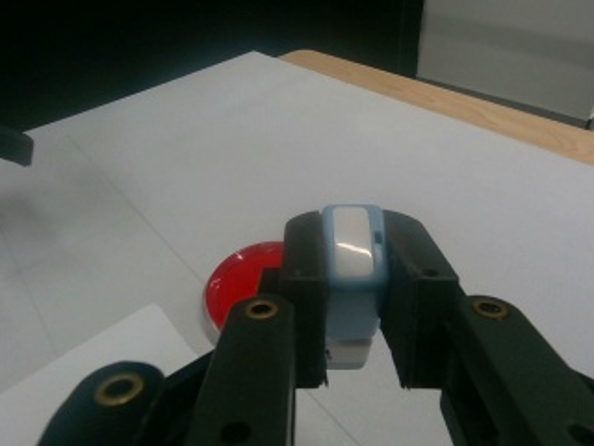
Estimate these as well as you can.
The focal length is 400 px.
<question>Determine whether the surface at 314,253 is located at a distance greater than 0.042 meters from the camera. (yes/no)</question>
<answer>Yes.</answer>
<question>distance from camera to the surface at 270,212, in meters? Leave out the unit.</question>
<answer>0.322</answer>
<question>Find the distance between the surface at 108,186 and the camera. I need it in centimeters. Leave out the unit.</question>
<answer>37.5</answer>
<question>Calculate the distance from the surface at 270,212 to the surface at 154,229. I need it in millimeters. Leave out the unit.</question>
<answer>91</answer>
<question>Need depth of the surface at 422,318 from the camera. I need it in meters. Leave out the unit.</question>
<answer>0.075</answer>
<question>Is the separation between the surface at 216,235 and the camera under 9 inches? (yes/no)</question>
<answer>No.</answer>
